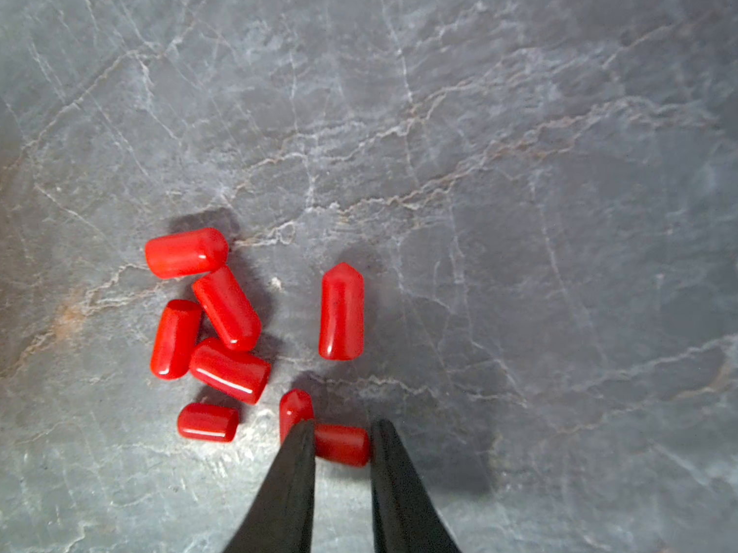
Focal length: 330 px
depth of the spot at (x=54, y=147): 4 in.
the spot at (x=35, y=252) range from camera: 4 in.
distance from the spot at (x=82, y=290) to the spot at (x=362, y=127): 4 in.
the spot at (x=311, y=346) → the spot at (x=35, y=252) length: 4 in.
distance from the spot at (x=54, y=147) to the spot at (x=544, y=482): 7 in.
distance camera to the spot at (x=52, y=229): 4 in.
the spot at (x=362, y=127) depth value: 4 in.
